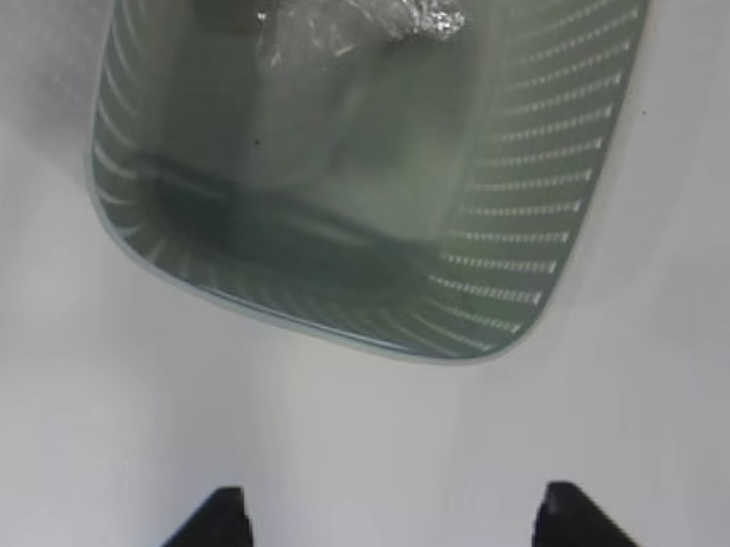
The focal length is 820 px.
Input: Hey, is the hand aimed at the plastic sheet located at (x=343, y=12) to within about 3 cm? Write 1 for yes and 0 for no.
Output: 0
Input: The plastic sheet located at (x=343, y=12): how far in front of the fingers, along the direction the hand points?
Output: 22.4 cm
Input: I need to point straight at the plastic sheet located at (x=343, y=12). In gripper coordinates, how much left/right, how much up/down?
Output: left 1.2 cm, then up 5.5 cm
